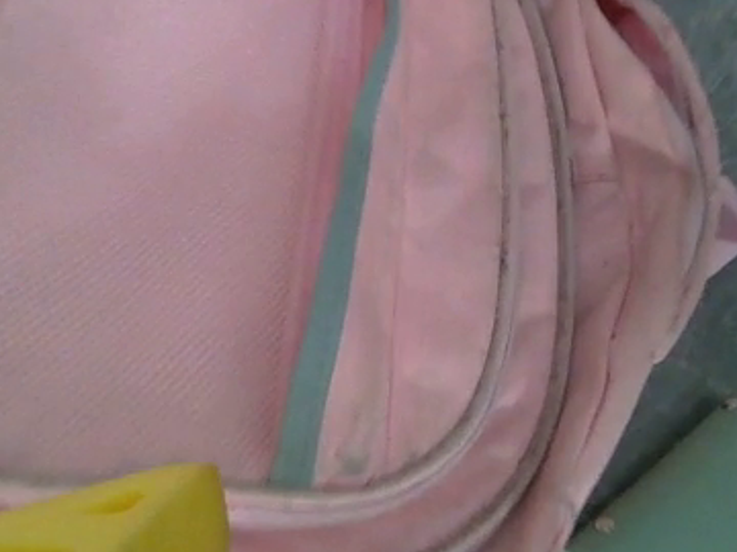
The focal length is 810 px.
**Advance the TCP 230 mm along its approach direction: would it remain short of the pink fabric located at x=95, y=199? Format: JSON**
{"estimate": false}

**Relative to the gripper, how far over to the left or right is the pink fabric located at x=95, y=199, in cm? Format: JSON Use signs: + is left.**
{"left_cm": 9.7}

